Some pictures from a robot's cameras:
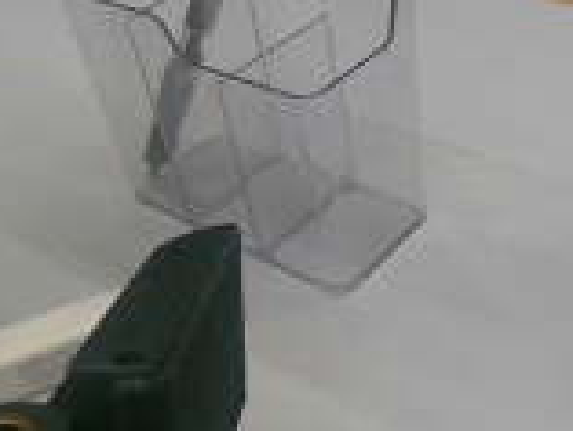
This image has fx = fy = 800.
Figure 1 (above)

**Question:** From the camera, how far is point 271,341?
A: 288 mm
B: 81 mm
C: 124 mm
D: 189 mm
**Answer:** A: 288 mm

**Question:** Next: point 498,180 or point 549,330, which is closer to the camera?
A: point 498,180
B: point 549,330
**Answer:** B: point 549,330

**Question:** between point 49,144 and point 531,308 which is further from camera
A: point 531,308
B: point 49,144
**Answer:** B: point 49,144

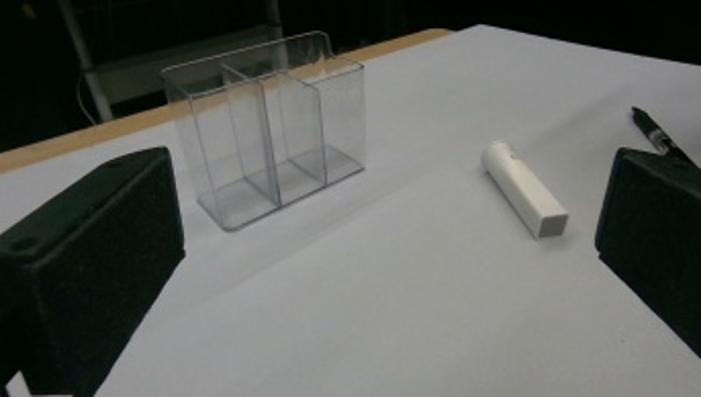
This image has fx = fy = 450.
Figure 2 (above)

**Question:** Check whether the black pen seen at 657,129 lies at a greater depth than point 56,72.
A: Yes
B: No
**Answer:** B: No

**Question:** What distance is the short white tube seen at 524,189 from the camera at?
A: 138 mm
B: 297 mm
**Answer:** B: 297 mm

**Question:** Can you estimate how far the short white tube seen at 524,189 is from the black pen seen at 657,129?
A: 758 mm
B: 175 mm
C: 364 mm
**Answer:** B: 175 mm

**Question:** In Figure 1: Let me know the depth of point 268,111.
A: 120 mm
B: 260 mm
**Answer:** B: 260 mm

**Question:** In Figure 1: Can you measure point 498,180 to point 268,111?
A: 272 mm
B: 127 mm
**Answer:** B: 127 mm

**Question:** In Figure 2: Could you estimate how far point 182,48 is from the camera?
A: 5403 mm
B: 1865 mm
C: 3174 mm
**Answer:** B: 1865 mm

